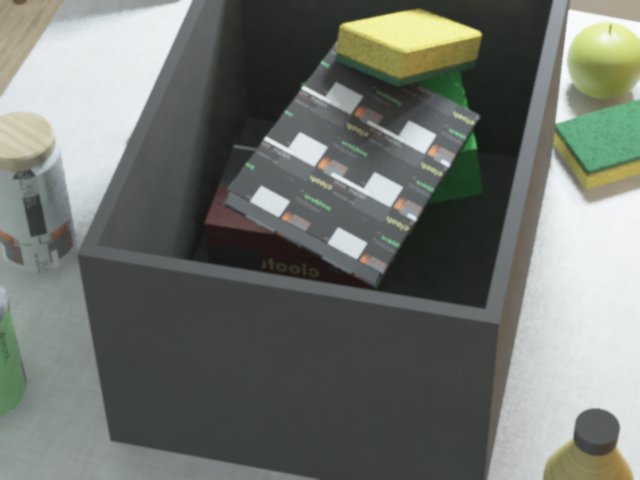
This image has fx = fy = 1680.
Question: What's the depth to the sponge at (407,47)?
Answer: approx. 132 centimeters

Question: Please verify whether the lens is less than 300 centimeters from the jar at (33,195).
Answer: yes

Question: Relative to the camera, is the book at (352,167) farther off than point (256,45)?
Answer: no

Question: Guess how far point (470,272) is from the lens.
Answer: approx. 146 centimeters

Question: How far away from the viewer does point (38,413) sit?
Answer: approx. 136 centimeters

Question: For this image, determine the depth of point (420,351).
Answer: approx. 117 centimeters

Question: Guess how far point (238,369) is from the lens.
Answer: approx. 124 centimeters

Question: How far is point (548,467) from me, looking through this camera?
Answer: approx. 115 centimeters

